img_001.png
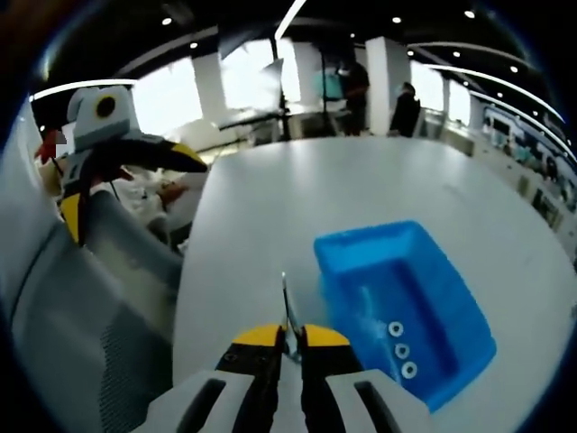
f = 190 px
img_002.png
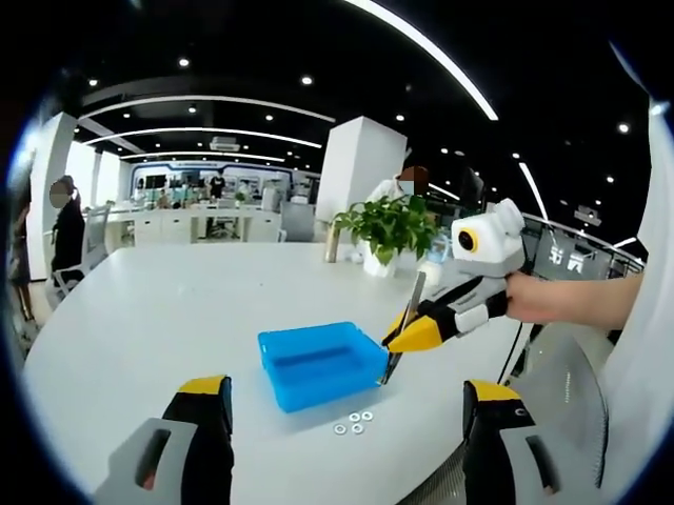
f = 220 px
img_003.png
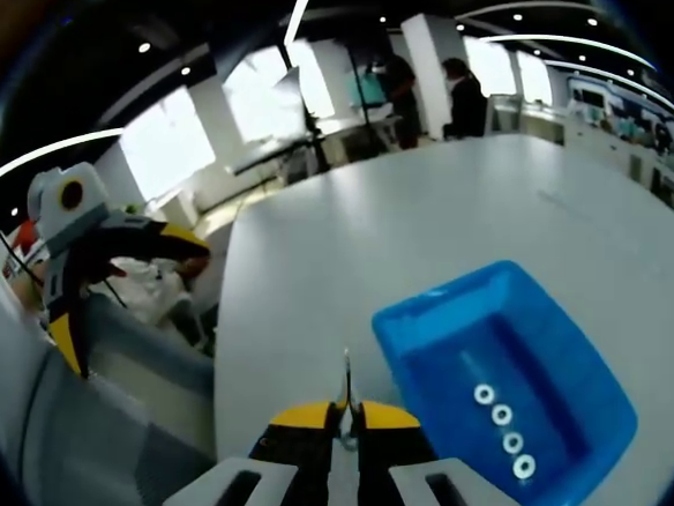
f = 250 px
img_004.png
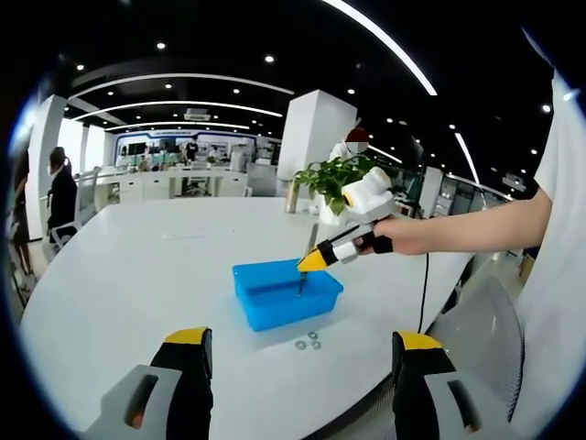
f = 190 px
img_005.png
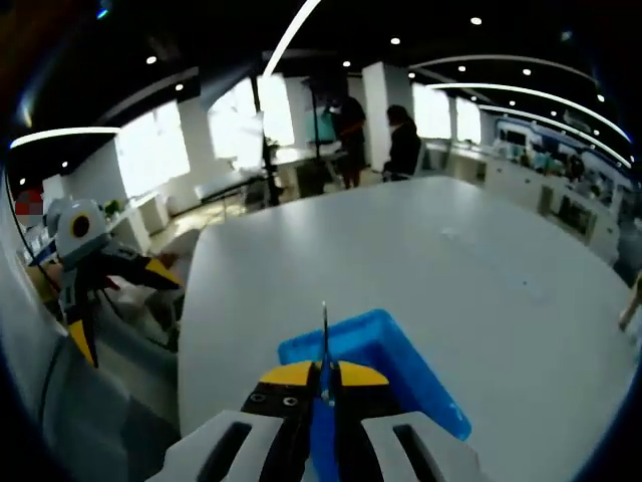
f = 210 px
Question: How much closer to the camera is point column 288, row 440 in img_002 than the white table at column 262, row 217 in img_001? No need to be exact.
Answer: 104 millimetres.

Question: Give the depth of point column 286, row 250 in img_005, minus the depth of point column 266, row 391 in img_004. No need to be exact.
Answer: 286 millimetres.

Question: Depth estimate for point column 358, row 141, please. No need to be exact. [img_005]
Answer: Approx. 2171 millimetres.

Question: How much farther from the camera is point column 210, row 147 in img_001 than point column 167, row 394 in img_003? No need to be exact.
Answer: 3410 millimetres.

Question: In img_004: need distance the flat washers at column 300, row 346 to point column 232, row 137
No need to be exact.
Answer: Approx. 5507 millimetres.

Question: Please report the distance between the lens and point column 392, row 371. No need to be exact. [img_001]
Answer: Approx. 115 millimetres.

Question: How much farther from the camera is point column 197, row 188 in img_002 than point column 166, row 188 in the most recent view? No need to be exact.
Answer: 731 millimetres.

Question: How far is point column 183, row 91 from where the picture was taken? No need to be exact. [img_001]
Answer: Approx. 2638 millimetres.

